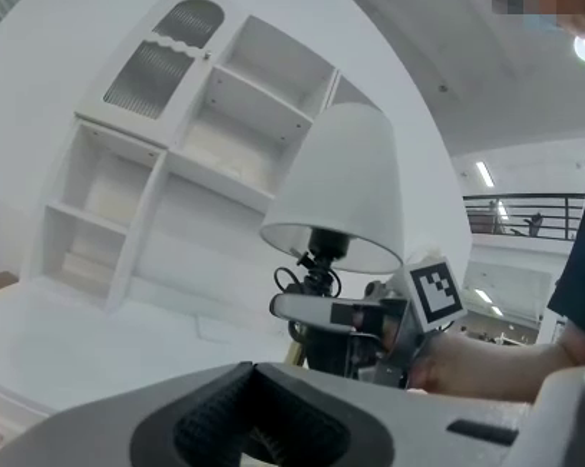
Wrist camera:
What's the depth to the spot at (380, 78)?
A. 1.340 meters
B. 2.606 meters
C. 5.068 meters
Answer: A
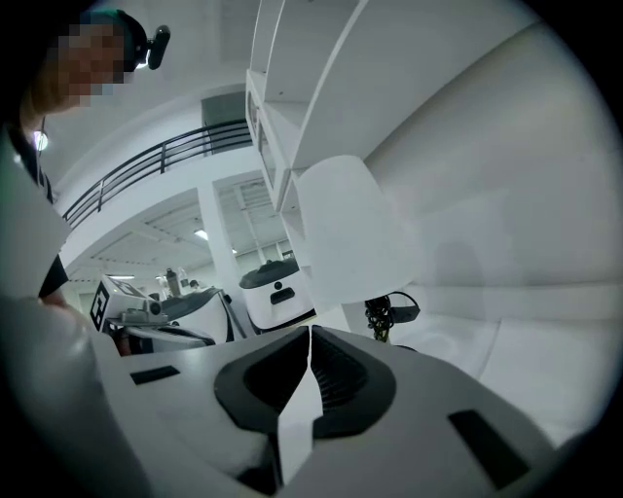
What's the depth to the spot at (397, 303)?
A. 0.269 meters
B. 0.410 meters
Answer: B
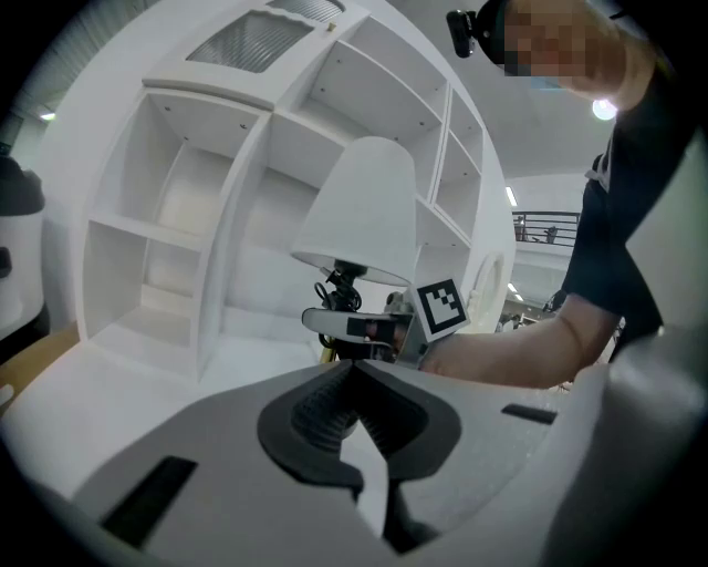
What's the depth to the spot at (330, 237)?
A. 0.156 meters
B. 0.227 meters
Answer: A
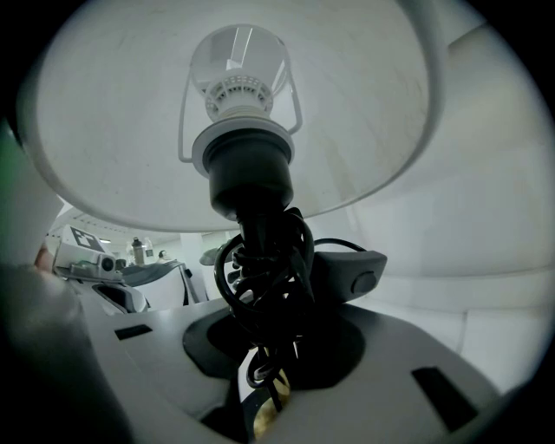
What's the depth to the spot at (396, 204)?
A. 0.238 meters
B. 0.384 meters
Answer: A
